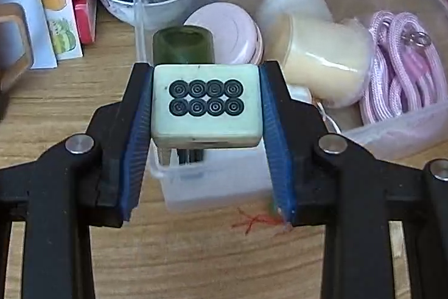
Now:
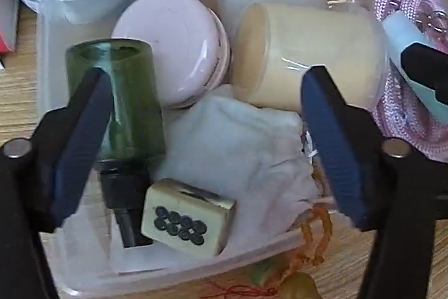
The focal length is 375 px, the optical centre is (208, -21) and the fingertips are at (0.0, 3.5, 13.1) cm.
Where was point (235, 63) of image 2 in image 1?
[267, 56]
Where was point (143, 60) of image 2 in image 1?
[205, 46]
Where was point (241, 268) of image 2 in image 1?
[264, 199]
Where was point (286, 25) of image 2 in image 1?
[304, 30]
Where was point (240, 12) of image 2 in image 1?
[271, 21]
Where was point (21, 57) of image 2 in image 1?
[97, 49]
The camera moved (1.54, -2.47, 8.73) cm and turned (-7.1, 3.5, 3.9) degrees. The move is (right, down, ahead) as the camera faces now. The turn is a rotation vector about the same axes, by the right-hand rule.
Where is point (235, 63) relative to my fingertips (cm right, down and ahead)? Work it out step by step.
Same point in image 1: (267, 56)
Lens distortion: small
Corrected for the turn = (267, 56) rotated by (7.1, -3.5, -3.9) degrees = (246, 5)
Disparity in y = 5 - 63 = -58 px
Pixels from centre = 5 - (-21) = 26 px
Depth = (focal length * move down - pixels from centre * move ahead) / disparity = (375 * (-2.47) - 26 * 8.73) / (-58) = (-926.25 - 226.98) / (-58) = -1153.23 / (-58) = 19.9 cm
Right of the camera = (x - centre x) * depth / focal length = (235 - 208) * 19.9 / 375 = 1.4 cm
Down from the camera = (y - centre y) * depth / focal length = (63 - (-21)) * 19.9 / 375 = 4.5 cm
Offset = (right, down, depth) - fingertips = (1.4, 4.5, 19.9) - (0.0, 3.5, 13.1) = (1.4, 1.0, 6.8) cm
Between the fingers? no
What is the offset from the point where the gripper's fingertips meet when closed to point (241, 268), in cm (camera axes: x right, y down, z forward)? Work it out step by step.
Same point in image 1: (264, 199)
Lens distortion: too large to triangulate
Estimated depth ≈ 14.4 cm
Right of the camera ≈ 1.6 cm
Down from the camera ≈ 14.2 cm
Offset = (right, down, depth) - fingertips = (1.6, 14.2, 14.4) - (0.0, 3.5, 13.1) = (1.6, 10.7, 1.3) cm
Between the fingers? no
